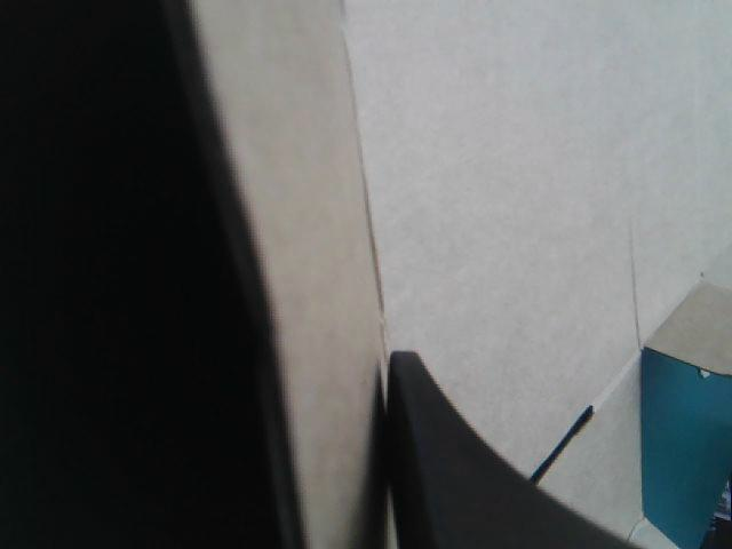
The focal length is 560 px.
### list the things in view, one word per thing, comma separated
panels, box, rod, gripper

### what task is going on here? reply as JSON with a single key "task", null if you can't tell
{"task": null}

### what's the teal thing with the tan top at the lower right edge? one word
box

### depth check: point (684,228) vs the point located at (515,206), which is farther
Point (684,228)

